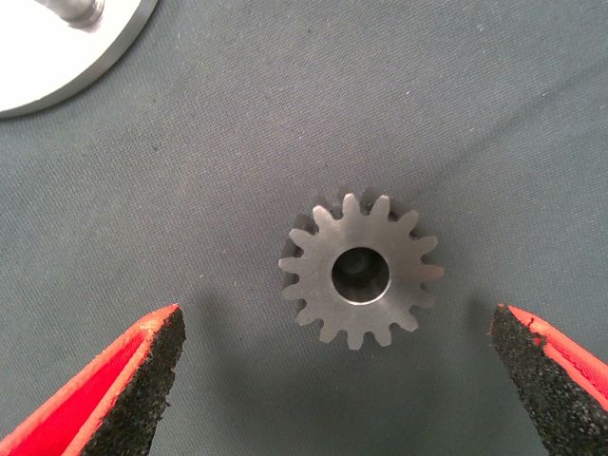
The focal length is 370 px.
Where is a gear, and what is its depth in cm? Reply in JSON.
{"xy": [362, 271], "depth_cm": 10.3}
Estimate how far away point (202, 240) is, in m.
0.117
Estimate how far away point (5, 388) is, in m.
0.130
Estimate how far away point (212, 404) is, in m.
0.129
